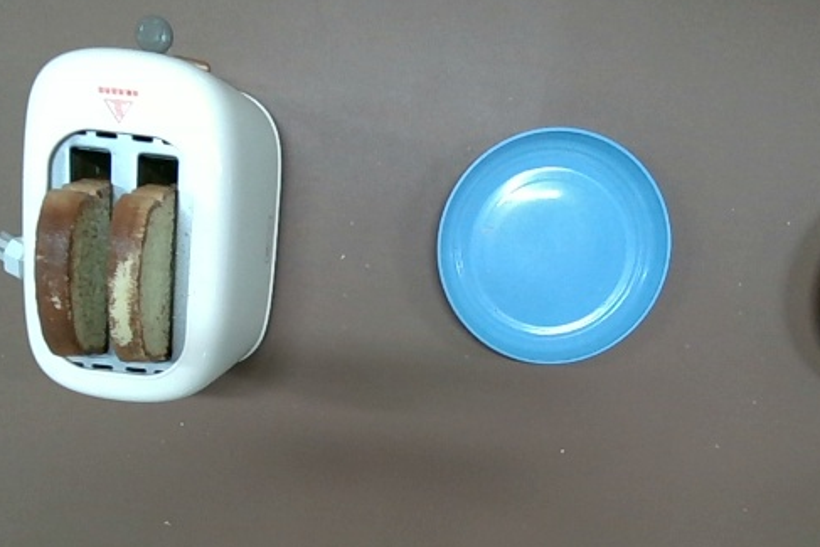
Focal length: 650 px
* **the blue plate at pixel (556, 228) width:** 0.20 meters
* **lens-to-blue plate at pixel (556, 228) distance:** 0.56 meters
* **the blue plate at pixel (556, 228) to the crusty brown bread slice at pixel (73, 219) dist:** 0.37 meters
